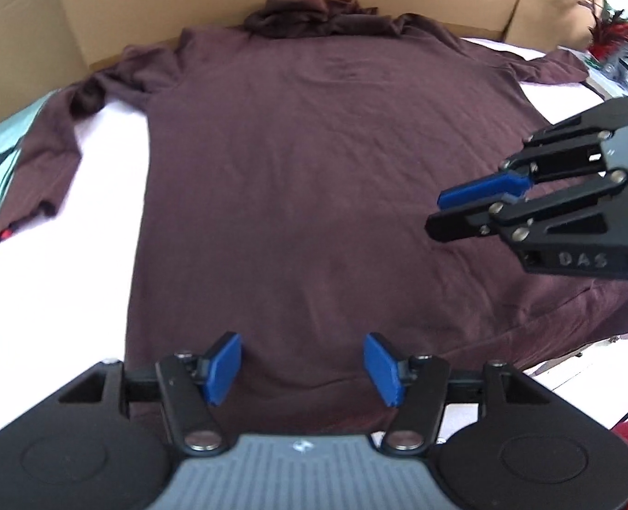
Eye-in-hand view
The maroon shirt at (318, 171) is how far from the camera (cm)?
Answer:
About 23.0cm from the camera.
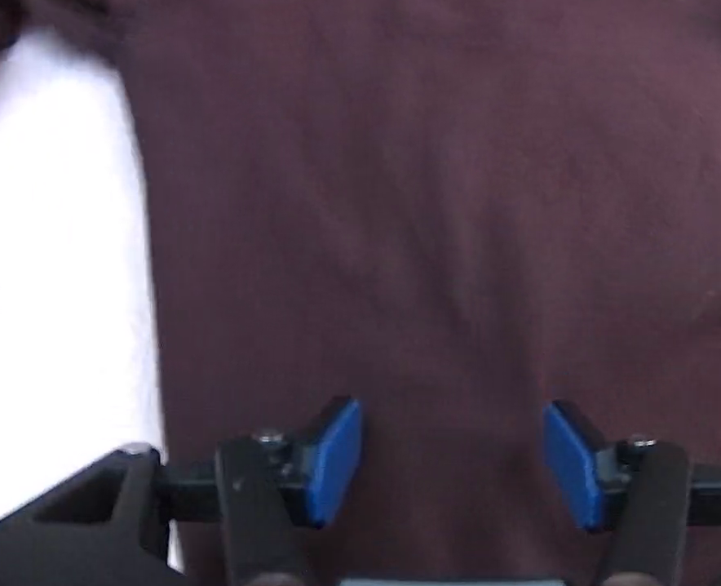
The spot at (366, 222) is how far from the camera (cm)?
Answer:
About 21.6cm from the camera.
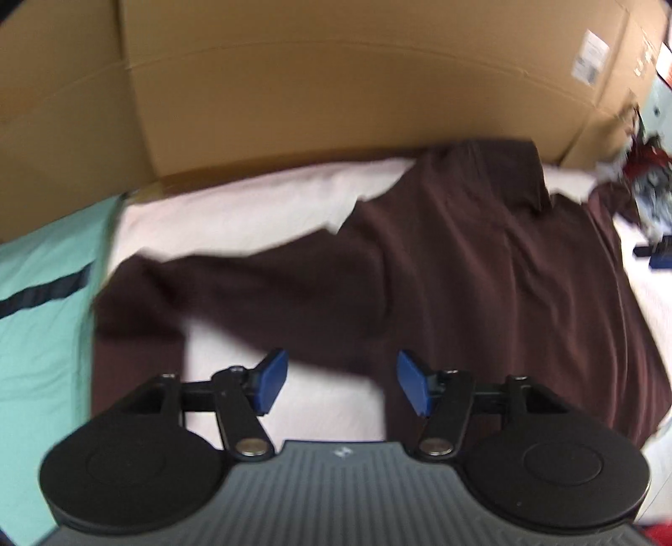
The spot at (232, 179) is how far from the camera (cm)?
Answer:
About 27.3cm from the camera.
